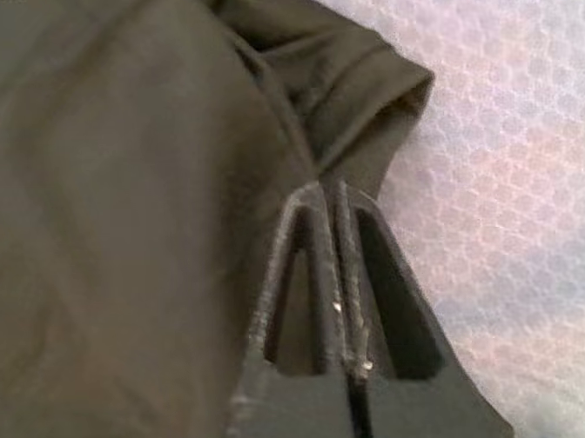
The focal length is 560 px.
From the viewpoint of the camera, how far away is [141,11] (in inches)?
6.40

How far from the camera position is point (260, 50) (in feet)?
0.572

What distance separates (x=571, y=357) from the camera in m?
0.194

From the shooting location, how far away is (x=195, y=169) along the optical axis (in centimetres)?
16.2

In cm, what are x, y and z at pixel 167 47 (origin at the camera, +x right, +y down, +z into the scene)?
(-3.7, -5.0, 16.2)

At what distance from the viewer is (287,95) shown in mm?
170

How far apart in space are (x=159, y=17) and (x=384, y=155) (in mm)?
79

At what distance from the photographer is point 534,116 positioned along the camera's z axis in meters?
0.185

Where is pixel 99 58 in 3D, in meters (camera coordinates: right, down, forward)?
(-0.058, -0.048, 0.165)

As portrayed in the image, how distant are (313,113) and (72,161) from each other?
0.074 m

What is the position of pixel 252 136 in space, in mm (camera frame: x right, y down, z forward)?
(-12, -24, 162)

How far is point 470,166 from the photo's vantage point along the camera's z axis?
188 mm

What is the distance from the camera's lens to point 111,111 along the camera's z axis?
6.52 inches

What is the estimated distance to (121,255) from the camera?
0.167 metres

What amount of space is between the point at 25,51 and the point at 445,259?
0.151 m

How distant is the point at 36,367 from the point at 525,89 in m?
0.180

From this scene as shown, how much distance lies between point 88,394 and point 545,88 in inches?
6.97

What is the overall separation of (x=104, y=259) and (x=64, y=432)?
0.058m
